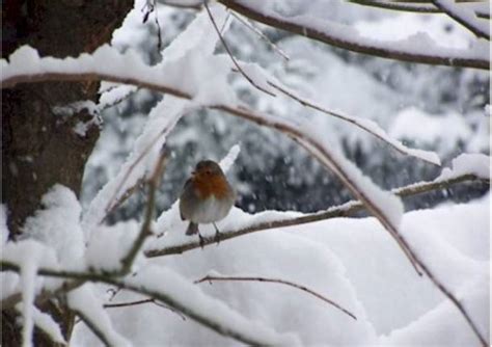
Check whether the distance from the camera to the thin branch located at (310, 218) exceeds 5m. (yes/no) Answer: No.
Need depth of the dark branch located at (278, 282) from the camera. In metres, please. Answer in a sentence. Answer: The image puts the dark branch located at (278, 282) at a depth of 1.96m.
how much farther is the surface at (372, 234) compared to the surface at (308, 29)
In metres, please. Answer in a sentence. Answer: The depth gap between the surface at (308, 29) and the farther surface at (372, 234) is 1.15m.
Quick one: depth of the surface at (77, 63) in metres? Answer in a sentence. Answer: The image puts the surface at (77, 63) at a depth of 1.53m.
